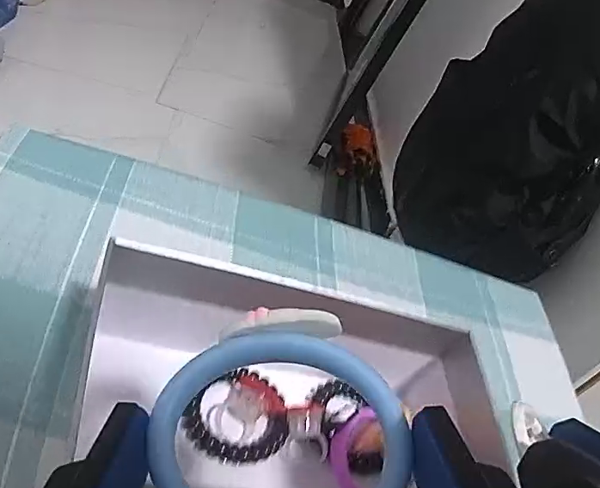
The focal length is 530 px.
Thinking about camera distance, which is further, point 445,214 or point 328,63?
point 328,63

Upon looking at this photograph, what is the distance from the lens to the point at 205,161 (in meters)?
1.075

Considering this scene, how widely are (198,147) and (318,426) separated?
943mm

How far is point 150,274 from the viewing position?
0.209 metres

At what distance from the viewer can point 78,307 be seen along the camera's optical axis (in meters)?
0.237

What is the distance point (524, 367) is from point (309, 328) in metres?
0.296

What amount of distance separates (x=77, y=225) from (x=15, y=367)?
0.095 meters

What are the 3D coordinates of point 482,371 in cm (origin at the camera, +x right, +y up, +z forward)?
(8.9, -6.0, 24.1)

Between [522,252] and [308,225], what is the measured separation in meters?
0.304

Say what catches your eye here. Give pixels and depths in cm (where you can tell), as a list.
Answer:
- blue bangle [278,449]
- grey box [141,303]: 22.0 cm

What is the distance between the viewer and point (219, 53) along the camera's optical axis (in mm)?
1459

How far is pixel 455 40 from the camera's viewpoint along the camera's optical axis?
3.532 feet

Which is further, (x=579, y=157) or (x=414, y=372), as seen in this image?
(x=579, y=157)

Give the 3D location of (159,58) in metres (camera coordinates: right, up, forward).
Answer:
(-0.361, 0.491, 1.296)

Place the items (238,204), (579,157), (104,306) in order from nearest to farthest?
(104,306), (238,204), (579,157)

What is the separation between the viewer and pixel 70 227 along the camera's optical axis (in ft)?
0.879

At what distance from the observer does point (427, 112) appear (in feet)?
2.315

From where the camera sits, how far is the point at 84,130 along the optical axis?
98.1cm
